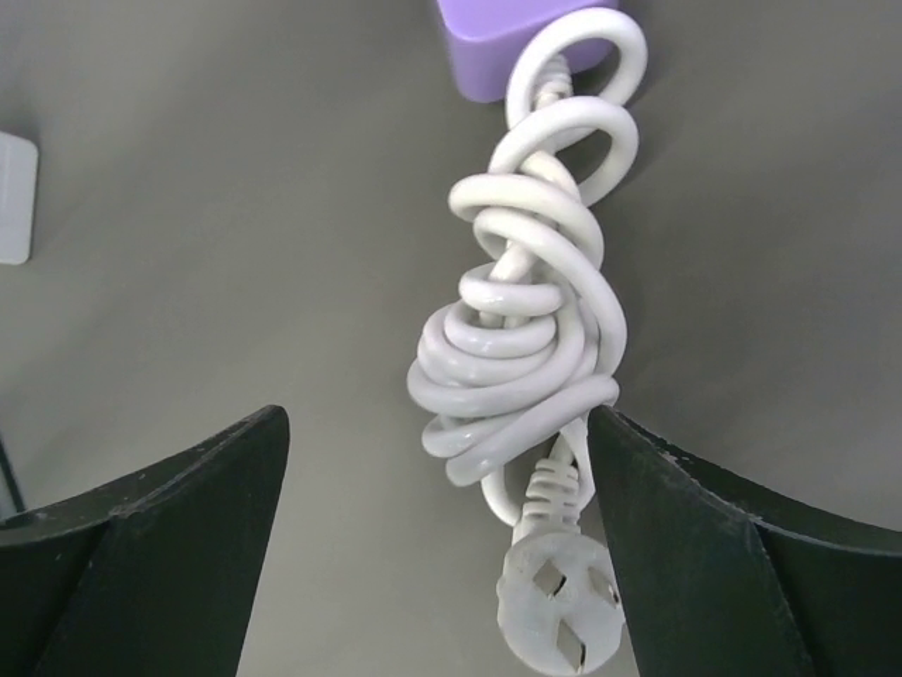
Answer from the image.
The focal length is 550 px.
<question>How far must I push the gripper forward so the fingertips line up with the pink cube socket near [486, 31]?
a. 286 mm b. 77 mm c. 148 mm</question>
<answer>b</answer>
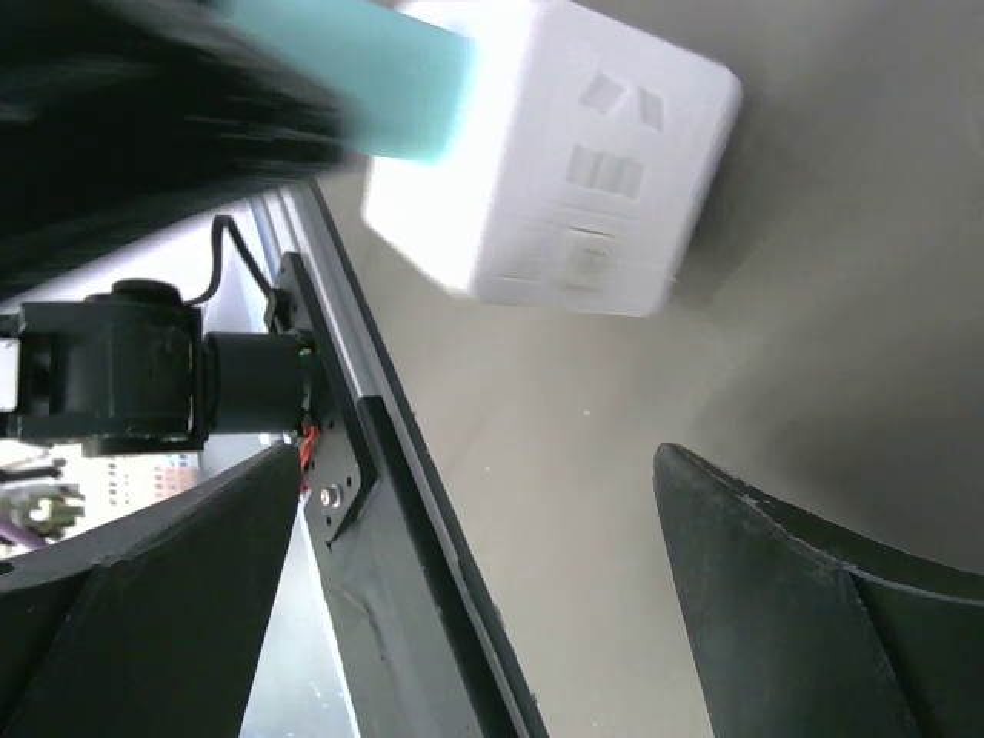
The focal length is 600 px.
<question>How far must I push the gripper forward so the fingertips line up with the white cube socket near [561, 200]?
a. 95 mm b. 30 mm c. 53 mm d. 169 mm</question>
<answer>b</answer>
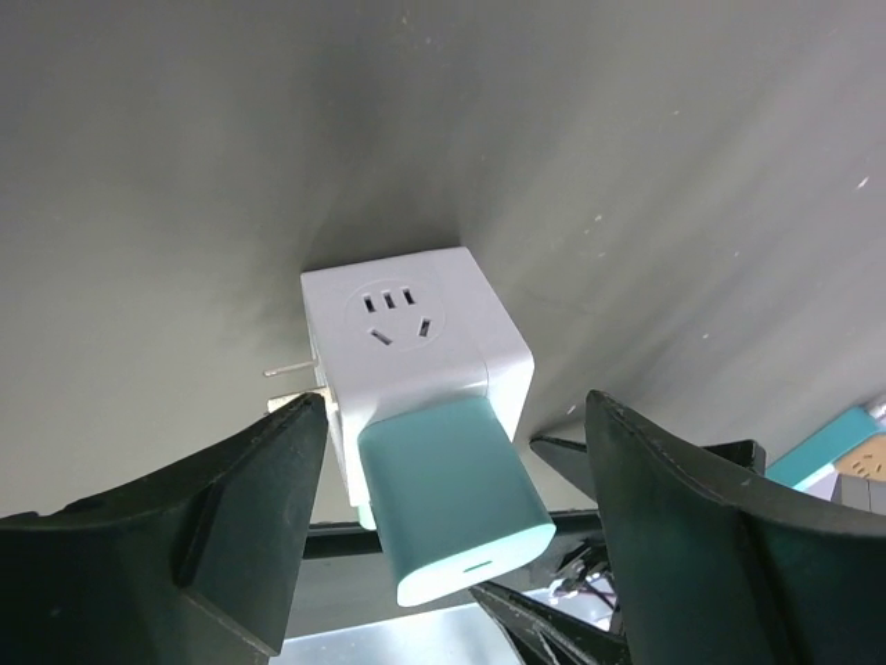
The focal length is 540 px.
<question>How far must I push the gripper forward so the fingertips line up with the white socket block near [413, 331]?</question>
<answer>20 mm</answer>
